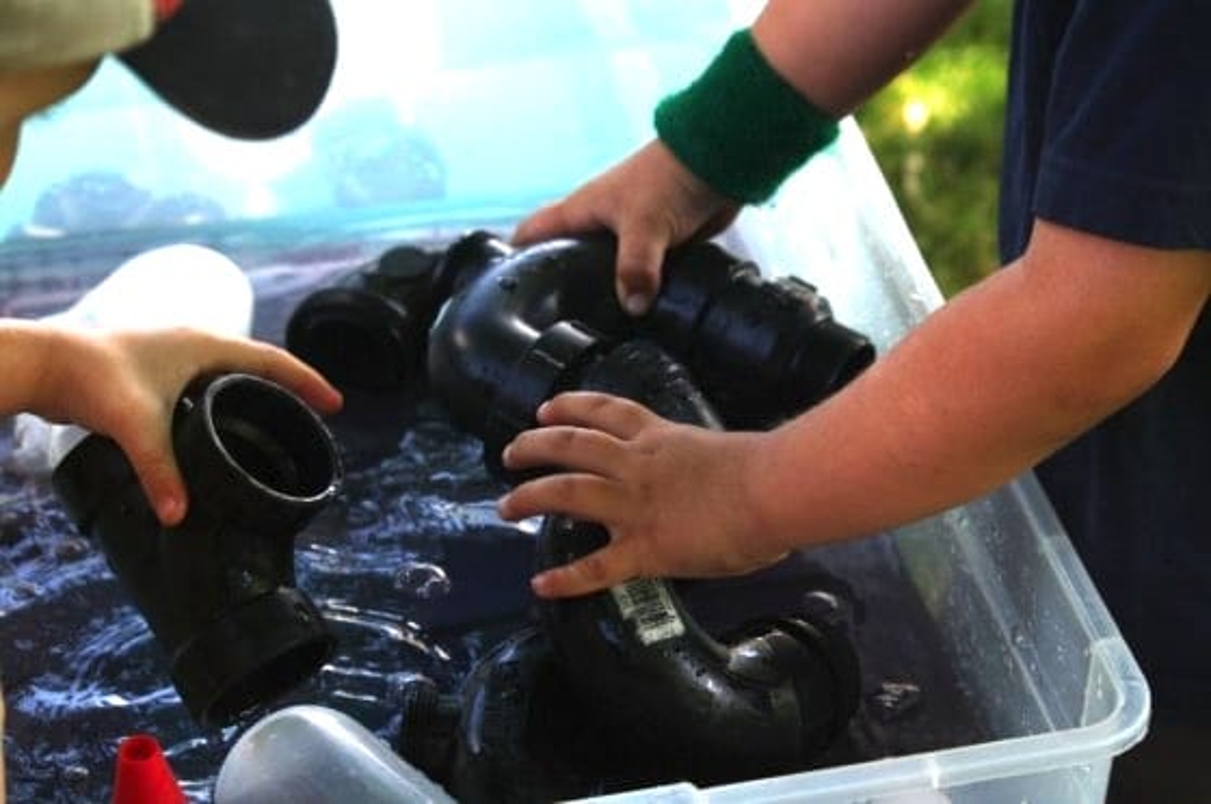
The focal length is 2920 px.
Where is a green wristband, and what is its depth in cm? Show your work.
Pixel: (742, 124)
Edge pixels: (662, 100), (818, 150)
Size in the image = √((818 − 662)² + (150 − 100)²) = 164 px
Actual size ≈ 7.0 cm
Depth = focal length × actual size / size in the image = 2920 × 7.0 / 164 = 124.6 cm
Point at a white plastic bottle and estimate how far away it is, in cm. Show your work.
Pixel: (143, 307)
Edge pixels: (14, 441), (219, 253)
Size in the image = √((219 − 14)² + (441 − 253)²) = 278 px
Actual size ≈ 12.3 cm
Depth = focal length × actual size / size in the image = 2920 × 12.3 / 278 = 129.2 cm
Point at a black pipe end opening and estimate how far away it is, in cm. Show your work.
Pixel: (251, 658)
Edge pixels: (182, 699), (321, 614)
Size in the image = √((321 − 182)² + (699 − 614)²) = 163 px
Actual size ≈ 6.0 cm
Depth = focal length × actual size / size in the image = 2920 × 6.0 / 163 = 107.5 cm
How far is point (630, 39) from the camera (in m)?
1.544
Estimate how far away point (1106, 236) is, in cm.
98.3
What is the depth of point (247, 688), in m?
1.096
